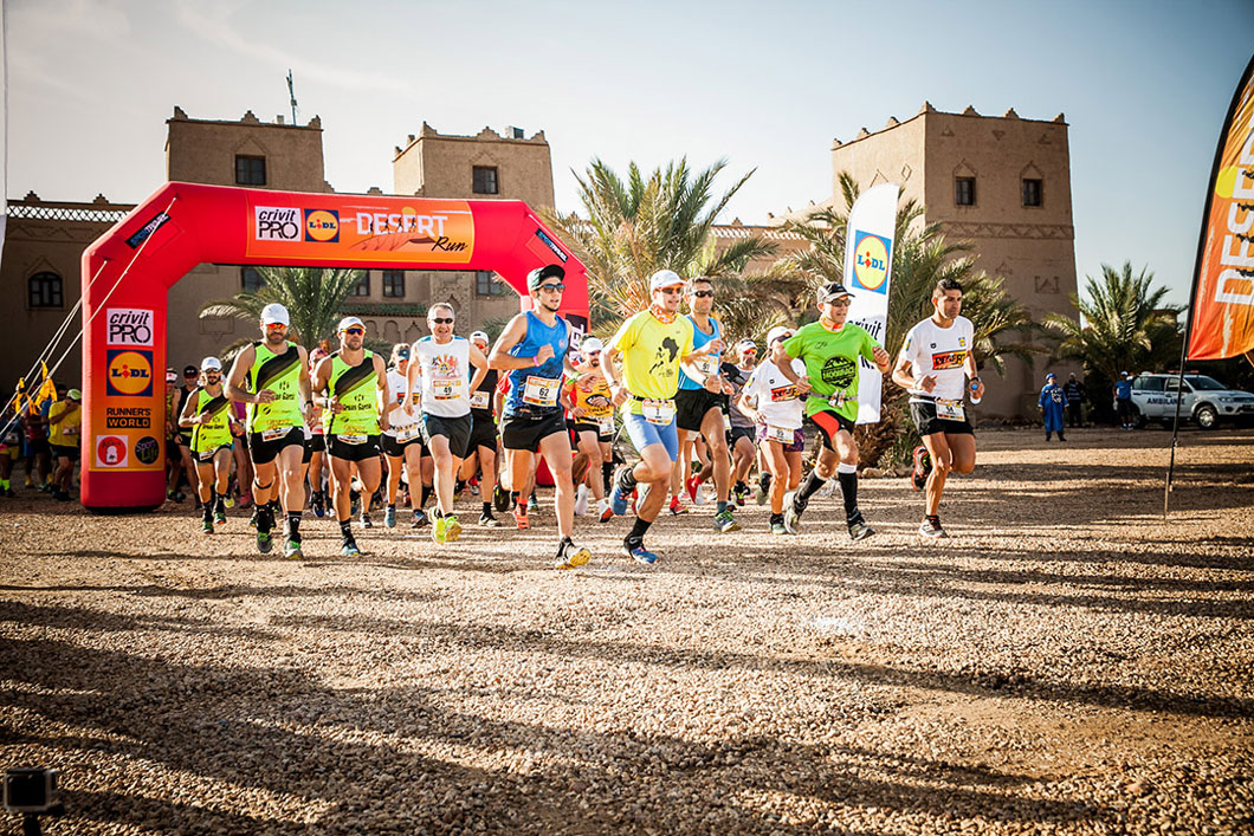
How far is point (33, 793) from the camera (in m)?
2.27
